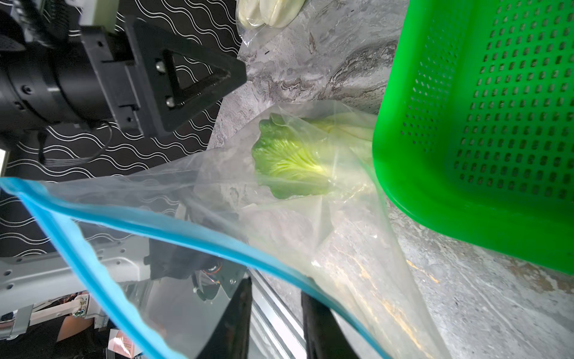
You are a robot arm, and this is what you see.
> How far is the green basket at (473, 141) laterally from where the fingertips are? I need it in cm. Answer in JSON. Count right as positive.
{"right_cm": 19.6}
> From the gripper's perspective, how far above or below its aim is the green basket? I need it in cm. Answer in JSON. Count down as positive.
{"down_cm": -2.6}
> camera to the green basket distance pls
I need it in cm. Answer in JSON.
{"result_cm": 20.4}
